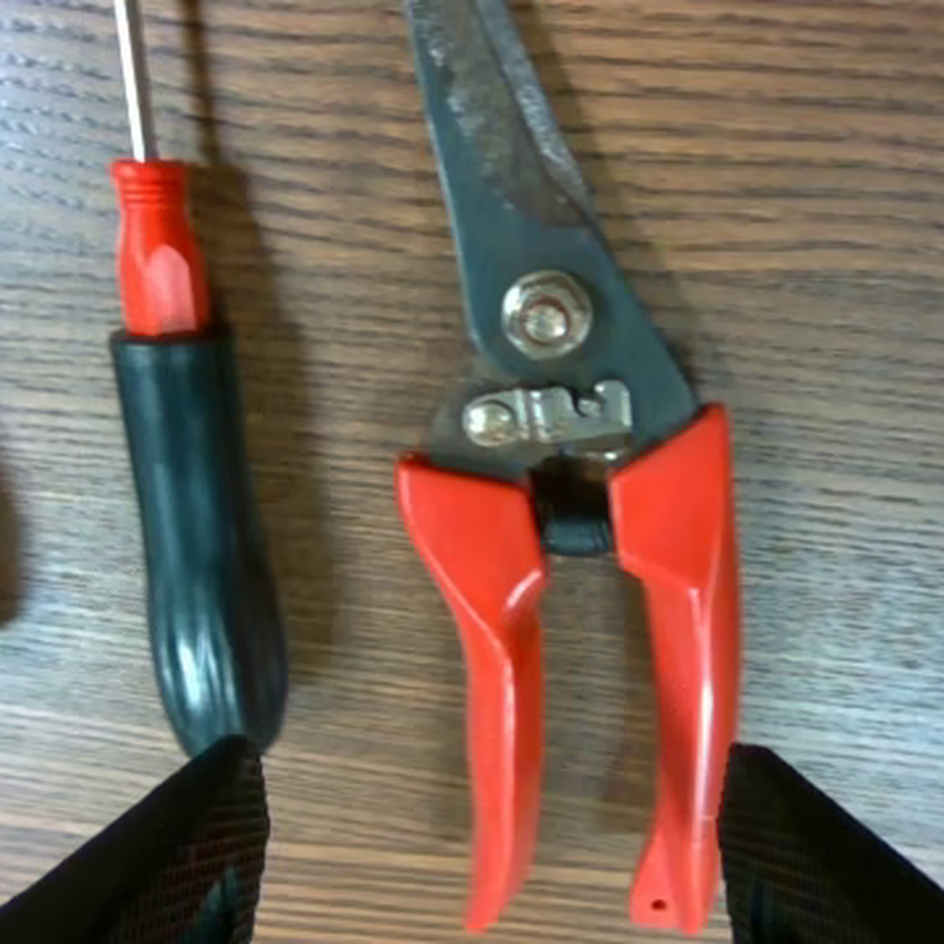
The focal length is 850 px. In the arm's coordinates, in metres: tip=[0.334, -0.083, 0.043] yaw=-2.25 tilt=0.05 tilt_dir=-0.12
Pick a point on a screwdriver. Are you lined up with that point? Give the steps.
Screwdriver: pixel (216, 625)
Spot straight below the gripper: (497, 600)
Gap right in the picture ≈ -0.044 m
Gap up in the picture ≈ -0.005 m
Picture right, in the arm's axes = (cos(yaw), sin(yaw)) = (cos(-2.25), sin(-2.25)) = (-0.628, -0.778)
Picture up, in the arm's axes = (-sin(yaw), cos(yaw)) = (0.778, -0.628)
Move = gap right · picture right + gap up · picture up = -0.044 · (-0.628, -0.778) + (-0.005) · (0.778, -0.628) = (0.024, 0.037) m
Target = tip + move = (0.334, -0.083) + (0.024, 0.037) = (0.358, -0.046) m
Distance to move = √(0.024² + 0.037²) = 0.044 m
Lined up (within 0.02 m)? 0.044 ≥ 0.02, so no
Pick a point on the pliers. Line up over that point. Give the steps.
Pliers: pixel (570, 462)
Spot straight below the gripper: (497, 600)
Gap right in the picture ≈ 0.011 m
Gap up in the picture ≈ 0.019 m
Picture right, in the arm's axes = (cos(yaw), sin(yaw)) = (cos(-2.25), sin(-2.25)) = (-0.628, -0.778)
Picture up, in the arm's axes = (-sin(yaw), cos(yaw)) = (0.778, -0.628)
Move = gap right · picture right + gap up · picture up = 0.011 · (-0.628, -0.778) + 0.019 · (0.778, -0.628) = (0.008, -0.020) m
Target = tip + move = (0.334, -0.083) + (0.008, -0.020) = (0.342, -0.103) m
Distance to move = √(0.008² + (-0.020)²) = 0.022 m
Lined up to begin with (within 0.02 m)? 0.022 ≥ 0.02, so no
